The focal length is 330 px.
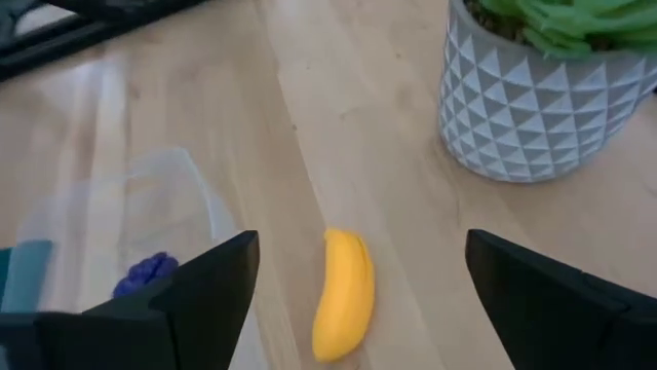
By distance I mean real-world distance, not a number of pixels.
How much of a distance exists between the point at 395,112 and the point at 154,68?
1.102ft

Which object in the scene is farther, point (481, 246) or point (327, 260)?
point (327, 260)

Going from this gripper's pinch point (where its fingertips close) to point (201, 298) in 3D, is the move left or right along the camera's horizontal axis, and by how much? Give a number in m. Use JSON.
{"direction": "left", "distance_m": 0.037}

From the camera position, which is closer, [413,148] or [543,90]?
[543,90]

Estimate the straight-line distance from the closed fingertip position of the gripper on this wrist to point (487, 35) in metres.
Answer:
0.14

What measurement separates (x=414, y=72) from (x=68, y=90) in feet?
1.55

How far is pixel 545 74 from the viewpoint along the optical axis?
0.560 feet

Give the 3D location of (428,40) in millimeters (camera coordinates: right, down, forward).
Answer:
(108, -160, 364)

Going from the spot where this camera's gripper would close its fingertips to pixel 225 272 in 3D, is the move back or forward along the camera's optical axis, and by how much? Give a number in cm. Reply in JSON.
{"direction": "back", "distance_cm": 3.0}

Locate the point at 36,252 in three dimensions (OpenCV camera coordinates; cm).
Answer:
(-29.0, 6.5, 32.6)

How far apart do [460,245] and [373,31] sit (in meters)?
0.27

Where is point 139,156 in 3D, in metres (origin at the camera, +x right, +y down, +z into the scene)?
(-0.214, -0.033, 0.371)

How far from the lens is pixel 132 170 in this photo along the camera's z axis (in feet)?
1.19

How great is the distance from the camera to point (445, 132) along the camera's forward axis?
0.28 metres

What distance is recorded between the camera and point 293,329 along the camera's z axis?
0.819 ft

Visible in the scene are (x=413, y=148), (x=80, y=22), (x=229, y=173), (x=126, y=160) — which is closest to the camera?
(x=413, y=148)

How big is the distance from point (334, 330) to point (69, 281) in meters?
0.27

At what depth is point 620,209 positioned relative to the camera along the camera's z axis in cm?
24.2

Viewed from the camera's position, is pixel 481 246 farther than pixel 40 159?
No

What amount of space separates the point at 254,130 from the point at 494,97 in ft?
0.78

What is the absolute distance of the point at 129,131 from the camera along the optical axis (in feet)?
1.29

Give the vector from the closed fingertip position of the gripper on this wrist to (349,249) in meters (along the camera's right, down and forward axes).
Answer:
(0.004, 0.027, 0.132)

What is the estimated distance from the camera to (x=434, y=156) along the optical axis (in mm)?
294

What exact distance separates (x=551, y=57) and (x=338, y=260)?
0.17 m

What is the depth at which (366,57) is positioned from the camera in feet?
1.22

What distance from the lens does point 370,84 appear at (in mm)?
351

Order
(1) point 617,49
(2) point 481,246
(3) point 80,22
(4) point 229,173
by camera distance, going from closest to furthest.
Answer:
(2) point 481,246
(1) point 617,49
(4) point 229,173
(3) point 80,22
